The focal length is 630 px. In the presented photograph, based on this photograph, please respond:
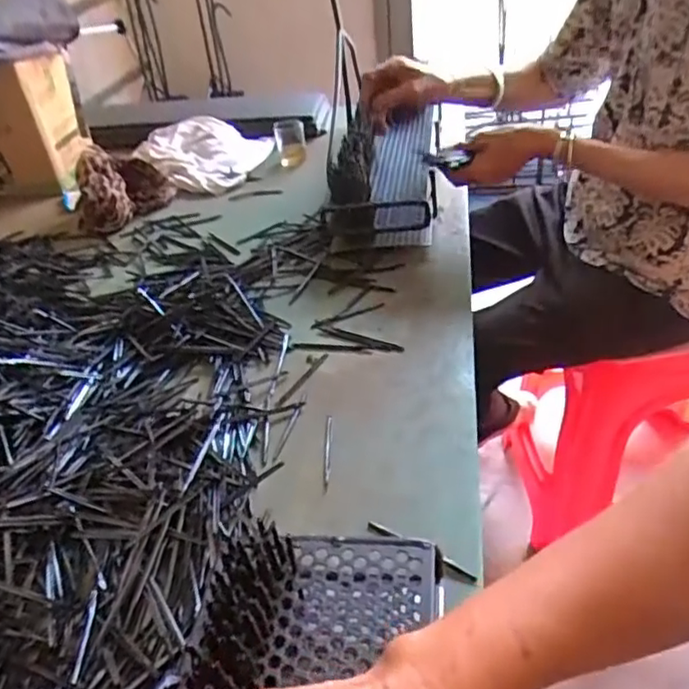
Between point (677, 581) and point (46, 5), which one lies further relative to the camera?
point (46, 5)

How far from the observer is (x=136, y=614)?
18.96 inches

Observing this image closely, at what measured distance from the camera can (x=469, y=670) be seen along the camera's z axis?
28.8 centimetres

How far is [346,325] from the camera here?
77.5 cm

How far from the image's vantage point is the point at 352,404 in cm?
66.3

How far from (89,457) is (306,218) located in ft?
1.791

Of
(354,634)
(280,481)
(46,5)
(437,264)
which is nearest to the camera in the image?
(354,634)

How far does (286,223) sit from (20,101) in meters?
0.580

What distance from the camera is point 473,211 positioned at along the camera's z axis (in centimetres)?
109.7

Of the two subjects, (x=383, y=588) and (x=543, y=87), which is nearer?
(x=383, y=588)

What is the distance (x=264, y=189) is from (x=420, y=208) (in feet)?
1.341

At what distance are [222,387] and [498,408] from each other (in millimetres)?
598

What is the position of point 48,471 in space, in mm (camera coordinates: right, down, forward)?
(-279, 120, 595)

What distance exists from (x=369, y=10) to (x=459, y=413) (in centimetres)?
207.8

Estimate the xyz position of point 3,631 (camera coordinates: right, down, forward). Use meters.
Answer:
(-0.256, 0.216, 0.476)

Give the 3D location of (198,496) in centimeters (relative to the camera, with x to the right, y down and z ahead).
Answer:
(-12.9, 13.4, 55.8)

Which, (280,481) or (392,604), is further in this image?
(280,481)

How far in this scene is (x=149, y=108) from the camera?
1.727 m

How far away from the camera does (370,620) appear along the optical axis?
38.4cm

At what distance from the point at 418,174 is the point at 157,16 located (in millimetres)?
1383

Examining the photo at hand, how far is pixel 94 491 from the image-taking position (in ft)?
1.870

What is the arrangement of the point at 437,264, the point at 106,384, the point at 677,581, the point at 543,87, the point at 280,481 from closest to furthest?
the point at 677,581 → the point at 280,481 → the point at 106,384 → the point at 437,264 → the point at 543,87

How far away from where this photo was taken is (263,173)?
1210 millimetres
